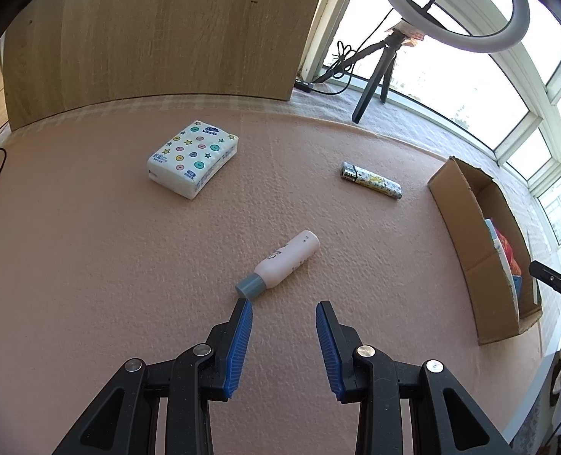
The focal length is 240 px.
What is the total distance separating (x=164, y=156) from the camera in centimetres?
17.7

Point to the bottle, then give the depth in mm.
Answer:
(289, 260), 166 mm

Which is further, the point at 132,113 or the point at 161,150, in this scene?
the point at 132,113

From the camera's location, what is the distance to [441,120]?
52.4 centimetres

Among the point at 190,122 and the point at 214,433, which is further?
the point at 190,122

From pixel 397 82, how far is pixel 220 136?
512 millimetres

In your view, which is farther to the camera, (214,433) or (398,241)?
(398,241)

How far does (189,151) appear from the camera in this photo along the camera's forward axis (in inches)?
7.27

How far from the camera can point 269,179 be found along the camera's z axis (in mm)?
227

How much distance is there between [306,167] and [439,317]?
0.217 metres

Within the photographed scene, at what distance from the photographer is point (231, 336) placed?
0.082m

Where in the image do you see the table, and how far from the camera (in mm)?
(92,251), 146 mm

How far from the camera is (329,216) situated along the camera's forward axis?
0.723 feet

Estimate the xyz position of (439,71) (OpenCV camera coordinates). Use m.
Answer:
(0.417, -0.429, 0.414)

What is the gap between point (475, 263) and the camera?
214mm

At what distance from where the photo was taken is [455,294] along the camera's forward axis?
0.213m

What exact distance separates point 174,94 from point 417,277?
15.57 inches

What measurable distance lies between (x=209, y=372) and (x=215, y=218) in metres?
0.139

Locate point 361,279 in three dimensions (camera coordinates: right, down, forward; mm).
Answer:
(70, 45, 192)
